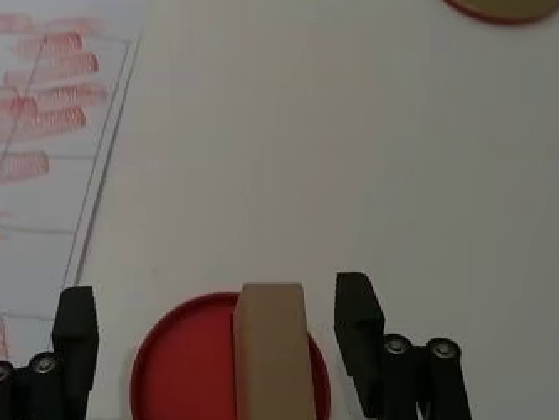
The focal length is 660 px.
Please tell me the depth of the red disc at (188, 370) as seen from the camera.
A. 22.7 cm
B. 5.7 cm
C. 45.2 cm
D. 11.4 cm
A. 22.7 cm
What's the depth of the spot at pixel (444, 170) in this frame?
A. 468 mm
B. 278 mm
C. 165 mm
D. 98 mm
B. 278 mm
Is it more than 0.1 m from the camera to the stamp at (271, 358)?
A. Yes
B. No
A. Yes
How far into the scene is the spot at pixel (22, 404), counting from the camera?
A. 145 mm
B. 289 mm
A. 145 mm
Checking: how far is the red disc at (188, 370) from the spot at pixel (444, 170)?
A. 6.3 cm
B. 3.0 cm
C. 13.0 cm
C. 13.0 cm
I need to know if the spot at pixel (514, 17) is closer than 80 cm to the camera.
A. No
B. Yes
B. Yes
